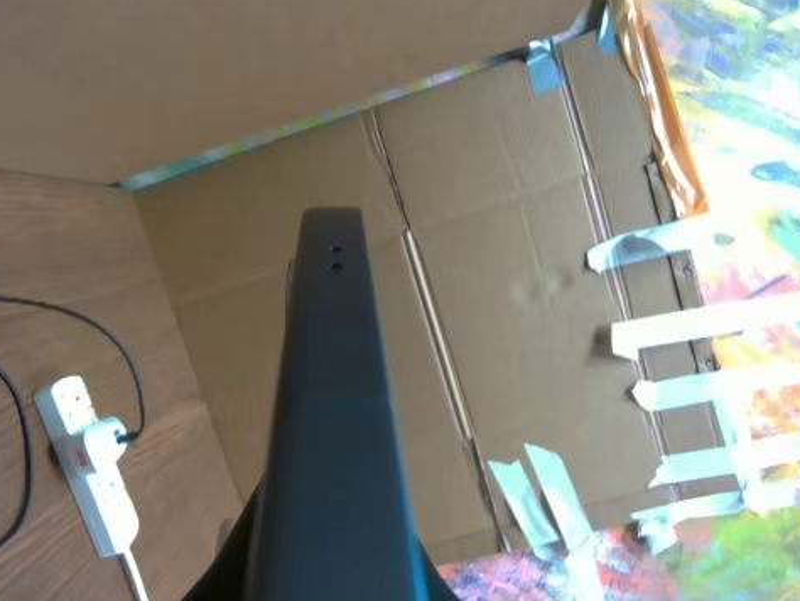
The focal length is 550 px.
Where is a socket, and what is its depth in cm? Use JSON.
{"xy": [83, 434], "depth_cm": 58.5}
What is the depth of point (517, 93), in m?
0.882
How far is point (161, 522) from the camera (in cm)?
75.4
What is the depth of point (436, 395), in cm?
94.6
